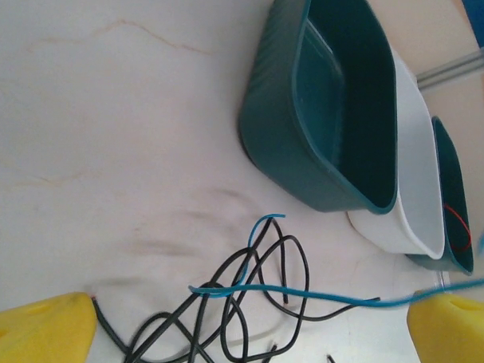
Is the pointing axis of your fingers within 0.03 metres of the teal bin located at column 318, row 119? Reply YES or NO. NO
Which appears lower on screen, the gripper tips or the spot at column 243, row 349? the spot at column 243, row 349
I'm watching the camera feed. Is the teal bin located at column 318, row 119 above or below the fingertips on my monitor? above
